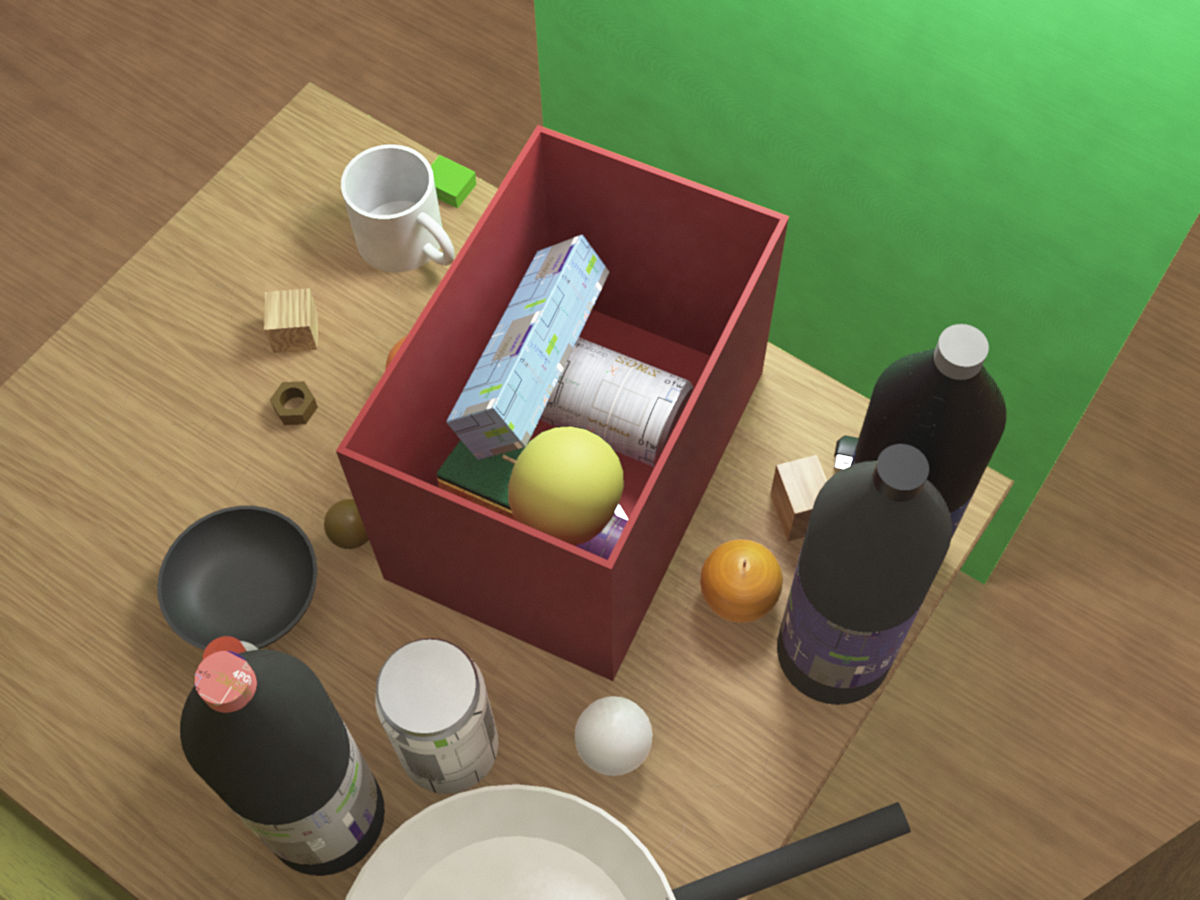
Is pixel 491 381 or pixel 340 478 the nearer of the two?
pixel 491 381

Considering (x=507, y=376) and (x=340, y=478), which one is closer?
(x=507, y=376)

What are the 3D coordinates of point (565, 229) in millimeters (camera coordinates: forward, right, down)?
(1182, -28, -178)

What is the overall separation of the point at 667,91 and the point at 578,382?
65.7cm

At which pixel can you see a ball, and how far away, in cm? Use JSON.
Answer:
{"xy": [345, 525], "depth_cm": 114.0}

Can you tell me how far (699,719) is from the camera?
3.621 feet

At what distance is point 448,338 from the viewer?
1.072 meters

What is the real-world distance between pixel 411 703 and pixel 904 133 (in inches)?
33.59

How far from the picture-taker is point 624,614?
1.044 metres

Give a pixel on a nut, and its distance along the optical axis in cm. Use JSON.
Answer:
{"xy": [290, 393], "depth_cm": 122.9}

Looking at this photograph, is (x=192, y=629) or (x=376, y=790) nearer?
(x=376, y=790)

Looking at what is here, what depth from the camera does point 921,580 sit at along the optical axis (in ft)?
2.966

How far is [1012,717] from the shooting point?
2.057 meters

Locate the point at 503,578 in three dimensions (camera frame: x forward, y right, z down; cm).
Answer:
(103.0, -6.8, 9.0)

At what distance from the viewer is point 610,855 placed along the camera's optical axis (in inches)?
40.89

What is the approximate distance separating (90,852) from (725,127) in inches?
40.95

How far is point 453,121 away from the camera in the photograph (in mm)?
2563

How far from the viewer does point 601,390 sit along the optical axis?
1151 millimetres

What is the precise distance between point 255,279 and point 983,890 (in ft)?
4.192
